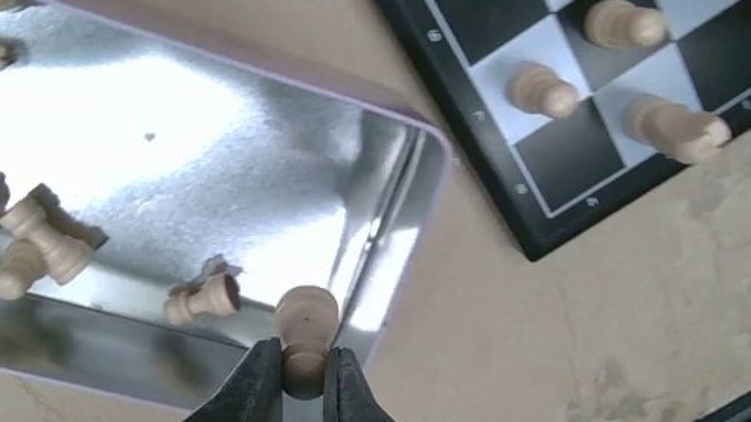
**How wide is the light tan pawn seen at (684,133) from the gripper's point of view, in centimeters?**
1.7

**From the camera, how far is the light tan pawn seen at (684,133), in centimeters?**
20.1

